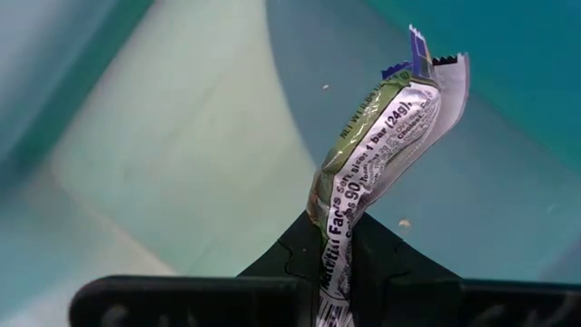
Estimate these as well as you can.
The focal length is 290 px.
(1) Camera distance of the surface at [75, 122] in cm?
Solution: Somewhere near 14.2 cm.
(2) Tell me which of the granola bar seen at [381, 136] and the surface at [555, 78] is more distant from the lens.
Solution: I'd go with the surface at [555, 78].
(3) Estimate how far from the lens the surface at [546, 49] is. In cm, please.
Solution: Its depth is about 13.6 cm.
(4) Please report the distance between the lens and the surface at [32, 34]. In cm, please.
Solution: Maybe 13.7 cm.
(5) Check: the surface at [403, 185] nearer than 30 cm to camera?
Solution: yes
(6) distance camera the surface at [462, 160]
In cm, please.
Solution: About 14.2 cm.
